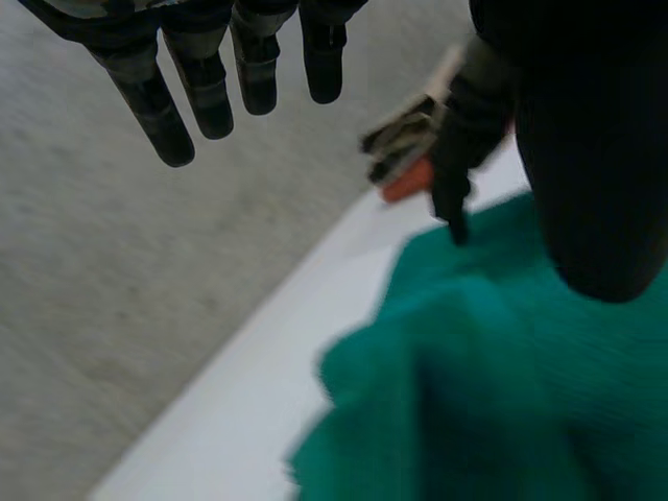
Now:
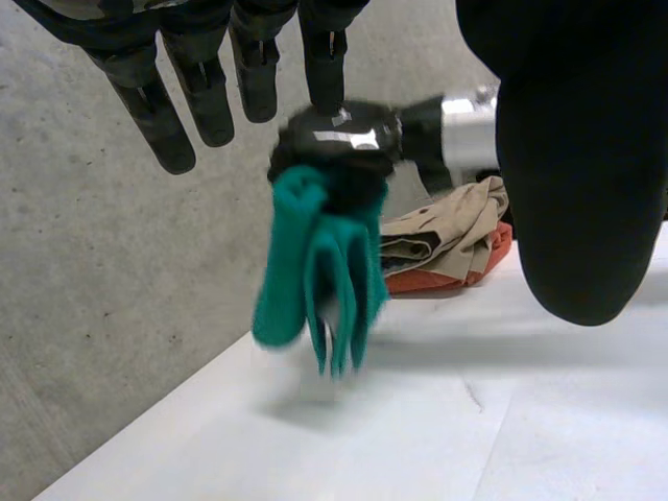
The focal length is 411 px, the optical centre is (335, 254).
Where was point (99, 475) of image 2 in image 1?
[158, 437]
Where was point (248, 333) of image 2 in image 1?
[286, 282]
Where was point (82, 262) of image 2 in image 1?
[95, 246]
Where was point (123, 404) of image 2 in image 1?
[174, 372]
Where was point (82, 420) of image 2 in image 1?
[138, 392]
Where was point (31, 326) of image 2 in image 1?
[64, 315]
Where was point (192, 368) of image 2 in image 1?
[235, 327]
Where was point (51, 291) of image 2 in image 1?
[73, 279]
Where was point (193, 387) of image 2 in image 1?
[236, 343]
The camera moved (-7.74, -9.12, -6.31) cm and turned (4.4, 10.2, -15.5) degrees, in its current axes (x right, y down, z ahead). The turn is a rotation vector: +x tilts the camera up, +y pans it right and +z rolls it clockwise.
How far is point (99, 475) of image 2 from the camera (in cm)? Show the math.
Match in image 1: (158, 437)
Lens distortion: small
Without the rotation = (158, 437) rotated by (-4.4, -10.2, 15.5) degrees = (-1, 426)
Shift in x = -1 − 99 = -100 px
Pixels from centre = -1 − 335 = -336 px
Depth = (focal length × move right − pixels from centre × move ahead) ÷ shift = (411 × (-7.74) − (-336) × (-6.31)) ÷ (-100) = (-3181.14 − 2120.16) ÷ (-100) = -5301.3 ÷ (-100) = 53.0 cm
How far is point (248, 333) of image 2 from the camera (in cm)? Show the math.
Match in image 1: (286, 282)
Lens distortion: small
Without the rotation = (286, 282) rotated by (-4.4, -10.2, 15.5) degrees = (199, 290)
Shift in x = 199 − 248 = -49 px
Pixels from centre = 199 − 335 = -136 px
Depth = (focal length × move right − pixels from centre × move ahead) ÷ shift = (411 × (-7.74) − (-136) × (-6.31)) ÷ (-49) = (-3181.14 − 858.16) ÷ (-49) = -4039.3 ÷ (-49) = 82.4 cm
